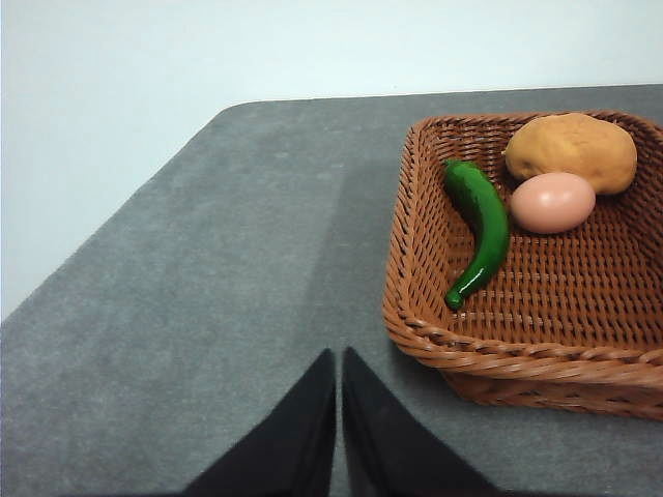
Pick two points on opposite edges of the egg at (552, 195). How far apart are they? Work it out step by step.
Physical size ~ 4.3 cm
Edge pixels: (552, 173), (552, 233)
Size in pixels = 233 - 173 = 60 px
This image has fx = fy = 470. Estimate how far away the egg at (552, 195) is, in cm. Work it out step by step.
Distance = focal length * physical size / size in pixels = 470 * 4.3 / 60 = 33.7 cm
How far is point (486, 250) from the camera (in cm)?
30.6
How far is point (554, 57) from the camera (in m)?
0.656
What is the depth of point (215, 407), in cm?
25.6
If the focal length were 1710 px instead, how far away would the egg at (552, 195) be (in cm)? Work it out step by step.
Distance = focal length * physical size / size in pixels = 1710 * 4.3 / 60 = 122.5 cm
